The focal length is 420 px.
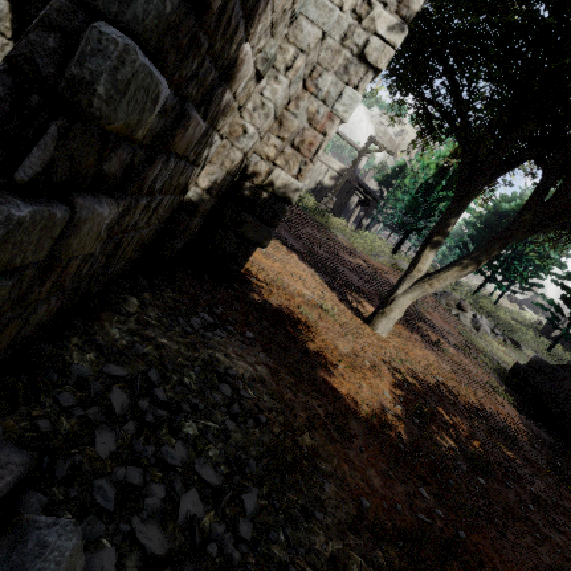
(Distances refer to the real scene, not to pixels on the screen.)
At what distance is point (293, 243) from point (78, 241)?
10263 millimetres

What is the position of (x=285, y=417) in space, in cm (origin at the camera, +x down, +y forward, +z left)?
(138, 450, 2)

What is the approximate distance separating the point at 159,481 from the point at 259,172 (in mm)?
5083

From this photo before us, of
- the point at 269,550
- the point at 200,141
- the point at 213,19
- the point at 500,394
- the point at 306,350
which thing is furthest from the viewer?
the point at 500,394

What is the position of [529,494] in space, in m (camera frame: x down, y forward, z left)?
(3.10, 6.78, -3.59)

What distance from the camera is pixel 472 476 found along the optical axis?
6.18 meters

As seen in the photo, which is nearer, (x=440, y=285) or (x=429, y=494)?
(x=429, y=494)

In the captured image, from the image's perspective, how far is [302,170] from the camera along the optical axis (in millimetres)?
6872

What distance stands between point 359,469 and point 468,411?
465 cm

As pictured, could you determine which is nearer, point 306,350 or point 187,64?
point 187,64

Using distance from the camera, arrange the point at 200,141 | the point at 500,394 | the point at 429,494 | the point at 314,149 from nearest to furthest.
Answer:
the point at 200,141
the point at 429,494
the point at 314,149
the point at 500,394

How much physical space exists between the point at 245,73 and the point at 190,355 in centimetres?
294

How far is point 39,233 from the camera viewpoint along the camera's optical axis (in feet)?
6.44

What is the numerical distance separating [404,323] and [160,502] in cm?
937

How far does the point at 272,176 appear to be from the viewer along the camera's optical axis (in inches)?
267

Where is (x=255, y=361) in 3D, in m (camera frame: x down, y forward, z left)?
(0.89, 5.08, 0.38)

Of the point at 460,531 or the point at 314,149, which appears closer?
the point at 460,531

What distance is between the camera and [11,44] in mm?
5480

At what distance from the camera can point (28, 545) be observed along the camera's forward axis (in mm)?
1702

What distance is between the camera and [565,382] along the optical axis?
12645 mm

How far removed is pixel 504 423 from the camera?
9.26m

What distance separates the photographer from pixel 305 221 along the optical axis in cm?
1693

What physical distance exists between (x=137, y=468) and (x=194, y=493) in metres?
0.44
